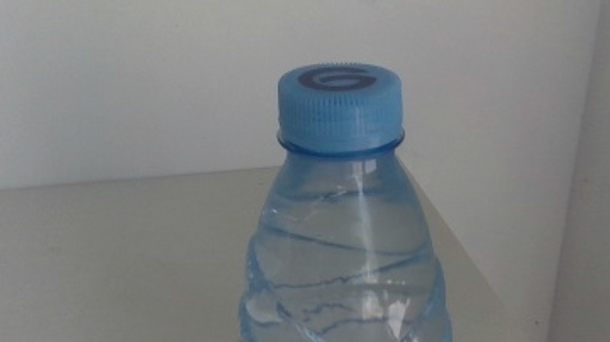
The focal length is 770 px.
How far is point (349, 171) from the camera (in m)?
0.188
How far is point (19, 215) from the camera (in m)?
0.466
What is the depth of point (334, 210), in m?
0.191
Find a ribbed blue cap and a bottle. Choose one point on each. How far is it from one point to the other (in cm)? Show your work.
Ribbed blue cap: pixel (339, 99), depth ≈ 17.6 cm
Bottle: pixel (344, 315), depth ≈ 19.8 cm
Gap across the image ≈ 5.2 cm
Depth gap = 19.8 − 17.6 = 2.2 cm
Total distance = √(gap across the image² + depth gap²) = √(5.2² + 2.2²) = 5.6 cm
